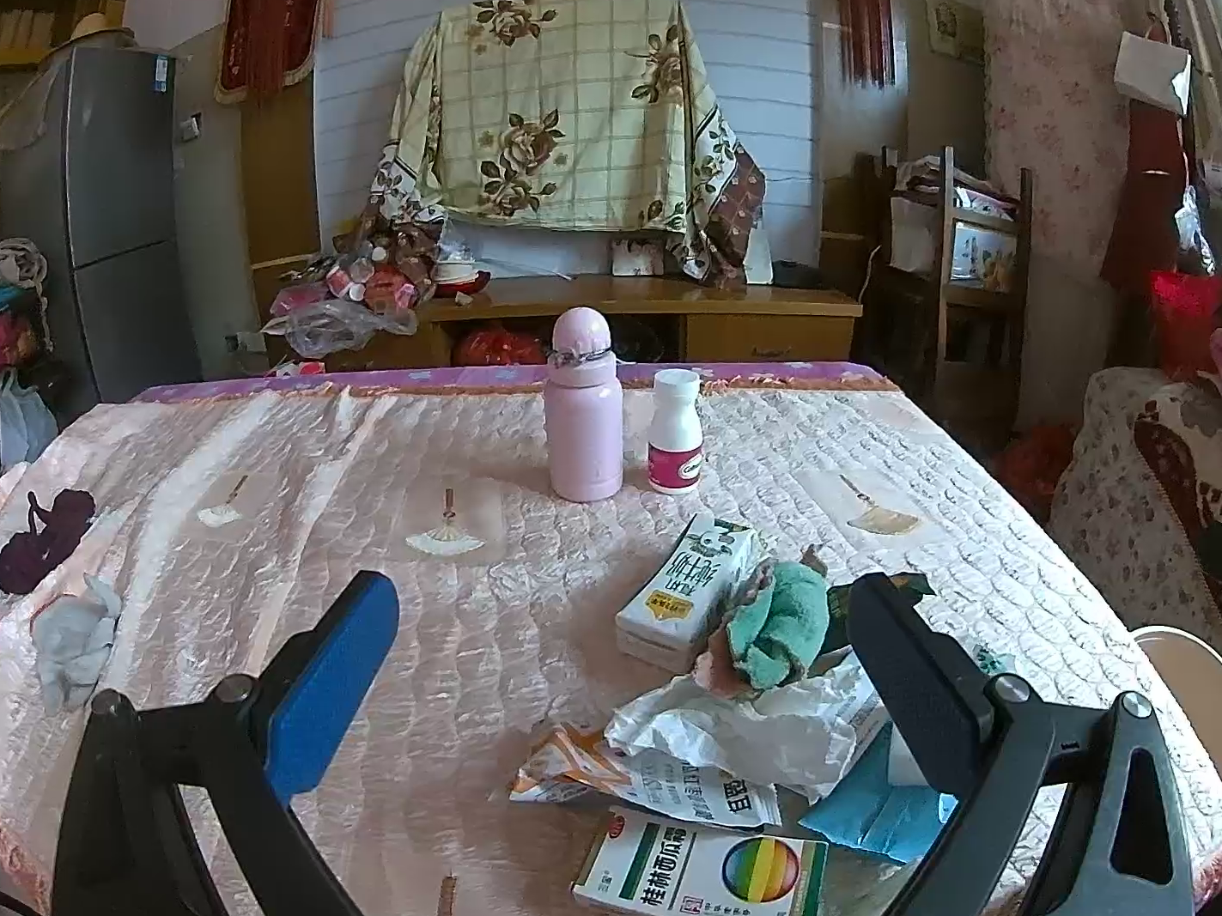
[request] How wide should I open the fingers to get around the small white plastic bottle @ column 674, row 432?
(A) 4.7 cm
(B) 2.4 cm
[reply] A
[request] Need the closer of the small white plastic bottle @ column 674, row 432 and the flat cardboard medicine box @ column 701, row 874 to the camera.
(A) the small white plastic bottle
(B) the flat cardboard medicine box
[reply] B
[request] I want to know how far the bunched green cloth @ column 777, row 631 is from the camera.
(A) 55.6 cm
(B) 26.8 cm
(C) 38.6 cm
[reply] B
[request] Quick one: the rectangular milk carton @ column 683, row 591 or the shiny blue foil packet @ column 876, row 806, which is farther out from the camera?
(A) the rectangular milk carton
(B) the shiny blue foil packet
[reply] A
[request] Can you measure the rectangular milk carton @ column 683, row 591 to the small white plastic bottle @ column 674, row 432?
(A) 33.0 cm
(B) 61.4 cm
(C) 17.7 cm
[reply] C
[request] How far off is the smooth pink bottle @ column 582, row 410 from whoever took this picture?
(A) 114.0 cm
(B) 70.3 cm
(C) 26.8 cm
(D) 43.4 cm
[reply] D
